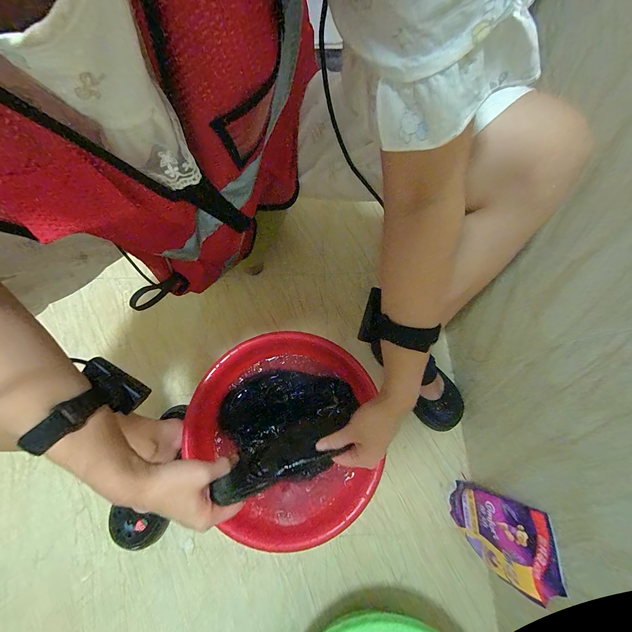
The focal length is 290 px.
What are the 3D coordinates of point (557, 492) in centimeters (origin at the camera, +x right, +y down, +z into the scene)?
(40.4, 29.6, 48.1)

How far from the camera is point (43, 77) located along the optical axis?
13.6 centimetres

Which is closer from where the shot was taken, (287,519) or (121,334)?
(287,519)

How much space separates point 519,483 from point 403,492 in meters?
0.218

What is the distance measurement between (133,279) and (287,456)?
58.8 centimetres

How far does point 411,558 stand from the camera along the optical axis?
1.877ft

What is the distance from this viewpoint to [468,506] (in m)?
0.557

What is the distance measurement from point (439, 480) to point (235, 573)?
1.503 feet

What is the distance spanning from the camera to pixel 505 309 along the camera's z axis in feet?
1.659

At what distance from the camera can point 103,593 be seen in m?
0.543

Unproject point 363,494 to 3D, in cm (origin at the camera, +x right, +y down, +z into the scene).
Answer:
(8.4, 31.5, 50.8)

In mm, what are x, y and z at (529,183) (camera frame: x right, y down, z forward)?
(318, -197, 428)

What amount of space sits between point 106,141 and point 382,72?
183 mm

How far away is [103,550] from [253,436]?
0.360 m

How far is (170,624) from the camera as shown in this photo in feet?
1.768

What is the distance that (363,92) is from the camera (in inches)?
8.38

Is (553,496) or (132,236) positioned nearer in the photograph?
(132,236)

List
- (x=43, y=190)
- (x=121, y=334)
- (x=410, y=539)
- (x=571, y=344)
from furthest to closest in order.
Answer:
(x=121, y=334) > (x=410, y=539) > (x=571, y=344) > (x=43, y=190)

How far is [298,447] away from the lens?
574 mm

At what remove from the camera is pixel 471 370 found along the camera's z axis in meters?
0.616

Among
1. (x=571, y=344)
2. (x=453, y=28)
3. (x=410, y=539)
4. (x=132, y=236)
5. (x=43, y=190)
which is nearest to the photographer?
(x=453, y=28)

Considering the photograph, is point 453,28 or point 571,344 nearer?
point 453,28

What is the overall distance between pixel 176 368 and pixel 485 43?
2.375ft
